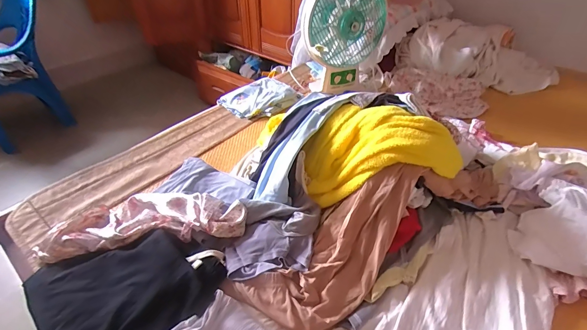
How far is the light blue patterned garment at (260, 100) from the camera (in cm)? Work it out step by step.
Edges: (217, 103), (302, 95)
Real size ≈ 30.7 cm
Apparent size = √((302 − 217)² + (103 − 95)²) = 85 px
Focal length ≈ 300 px
Distance from the camera = focal length × real size / apparent size = 300 × 30.7 / 85 = 108.4 cm
